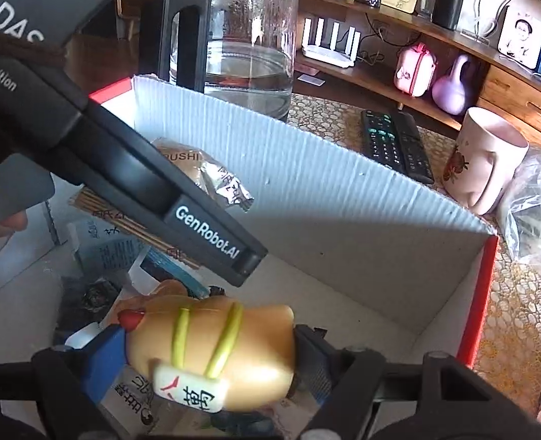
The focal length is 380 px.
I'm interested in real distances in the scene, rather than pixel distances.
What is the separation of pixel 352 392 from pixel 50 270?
0.26 meters

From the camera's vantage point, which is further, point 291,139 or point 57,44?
point 291,139

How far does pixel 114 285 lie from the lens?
22.9 cm

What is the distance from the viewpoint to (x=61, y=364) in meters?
0.07

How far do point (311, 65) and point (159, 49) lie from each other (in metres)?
1.50

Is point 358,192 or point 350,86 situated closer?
point 358,192

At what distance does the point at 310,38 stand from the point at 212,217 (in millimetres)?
1763

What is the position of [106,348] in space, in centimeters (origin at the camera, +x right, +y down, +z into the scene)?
(-5.0, 4.0, 10.5)

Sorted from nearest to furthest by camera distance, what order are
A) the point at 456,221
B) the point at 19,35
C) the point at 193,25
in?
1. the point at 19,35
2. the point at 456,221
3. the point at 193,25

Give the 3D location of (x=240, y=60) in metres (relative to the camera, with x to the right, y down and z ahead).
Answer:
(-0.025, -0.157, 0.350)

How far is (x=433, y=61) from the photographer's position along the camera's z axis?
4.526 ft

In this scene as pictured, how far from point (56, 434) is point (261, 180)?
8.82 inches

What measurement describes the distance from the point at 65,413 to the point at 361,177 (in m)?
0.20

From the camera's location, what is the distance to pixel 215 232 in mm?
119

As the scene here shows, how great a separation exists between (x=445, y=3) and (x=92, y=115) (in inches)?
69.16

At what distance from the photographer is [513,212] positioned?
33.2cm

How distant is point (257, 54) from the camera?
351 millimetres

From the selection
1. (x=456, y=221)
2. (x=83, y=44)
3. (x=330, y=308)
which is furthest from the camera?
(x=83, y=44)

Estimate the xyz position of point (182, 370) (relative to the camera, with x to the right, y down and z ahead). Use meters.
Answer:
(-0.028, 0.049, 0.115)

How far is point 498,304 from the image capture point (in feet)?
0.97

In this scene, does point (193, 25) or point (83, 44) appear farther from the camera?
point (83, 44)

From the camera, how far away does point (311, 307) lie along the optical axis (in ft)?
0.87

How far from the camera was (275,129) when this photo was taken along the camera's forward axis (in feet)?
0.77
